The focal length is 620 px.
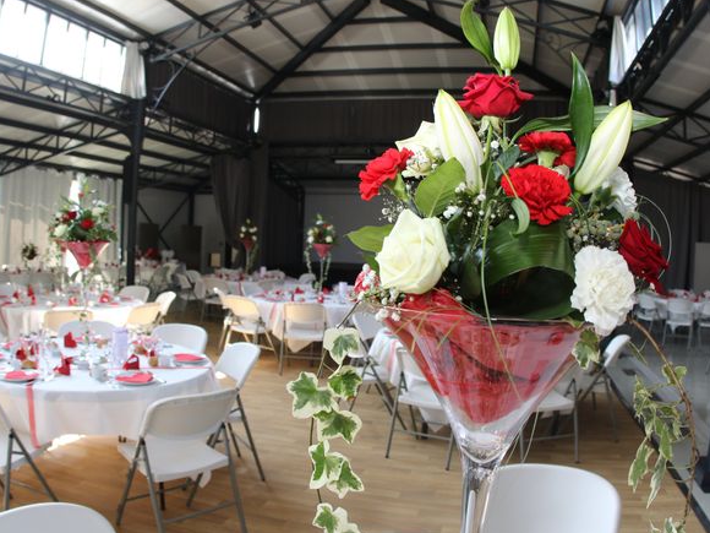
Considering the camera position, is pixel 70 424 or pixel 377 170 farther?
pixel 70 424

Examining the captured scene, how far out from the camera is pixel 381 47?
11913 mm

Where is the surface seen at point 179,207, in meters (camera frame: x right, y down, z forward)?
(-5.45, -1.82, 19.22)

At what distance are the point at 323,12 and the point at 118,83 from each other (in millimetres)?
3810

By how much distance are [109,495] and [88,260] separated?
1999 mm

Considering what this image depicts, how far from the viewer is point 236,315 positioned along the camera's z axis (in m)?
7.33

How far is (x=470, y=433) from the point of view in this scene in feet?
3.15

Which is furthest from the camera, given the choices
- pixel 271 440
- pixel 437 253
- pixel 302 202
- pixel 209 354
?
pixel 302 202

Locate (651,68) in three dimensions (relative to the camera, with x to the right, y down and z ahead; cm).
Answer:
(324, -216, 685)

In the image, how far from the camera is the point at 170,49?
10.4 metres

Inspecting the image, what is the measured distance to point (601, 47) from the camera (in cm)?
850

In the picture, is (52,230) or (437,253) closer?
(437,253)

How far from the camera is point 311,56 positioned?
12.6 m

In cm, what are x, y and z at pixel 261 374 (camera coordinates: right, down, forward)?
(-104, 120, 692)

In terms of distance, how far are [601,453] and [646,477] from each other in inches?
18.2

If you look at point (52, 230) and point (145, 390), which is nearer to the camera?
point (145, 390)

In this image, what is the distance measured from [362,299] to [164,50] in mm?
10637

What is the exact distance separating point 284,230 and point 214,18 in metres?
8.08

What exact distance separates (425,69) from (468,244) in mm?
12300

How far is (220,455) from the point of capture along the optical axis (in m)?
3.21

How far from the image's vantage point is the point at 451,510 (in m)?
3.70

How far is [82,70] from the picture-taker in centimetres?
931

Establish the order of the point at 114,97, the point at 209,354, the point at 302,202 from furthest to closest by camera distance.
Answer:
the point at 302,202
the point at 114,97
the point at 209,354
